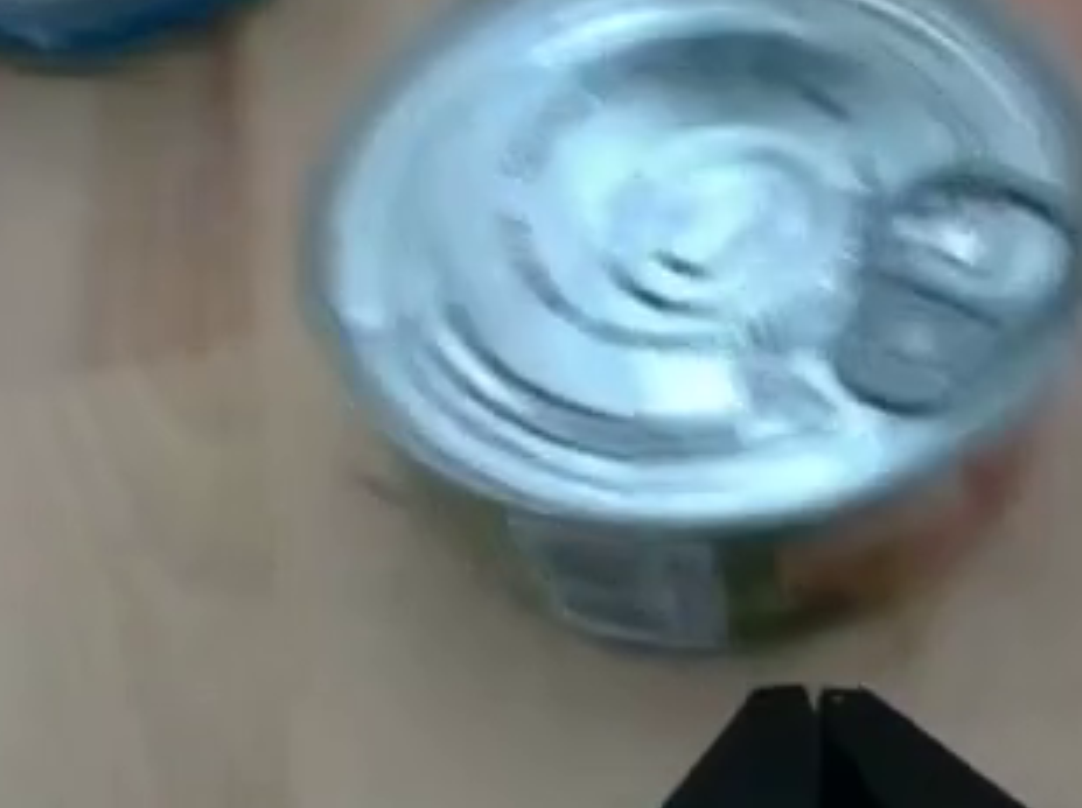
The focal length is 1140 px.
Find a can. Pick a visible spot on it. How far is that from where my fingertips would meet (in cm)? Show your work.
Where the fingertips would meet: pixel (805, 726), depth ≈ 10.9 cm
Can: pixel (709, 225), depth ≈ 11.8 cm
Forward = object depth - fingertip depth = 11.8 - 10.9 = 0.9 cm
Right of the fingertips ≈ -0.9 cm
Down from the fingertips ≈ -5.0 cm
Distance = sqrt(forward^2 + right^2 + down^2) = sqrt(0.9^2 + (-0.9)^2 + (-5.0)^2) = 5.2 cm
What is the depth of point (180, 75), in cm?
18.7
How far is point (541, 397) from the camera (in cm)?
11.0
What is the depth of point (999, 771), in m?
0.126
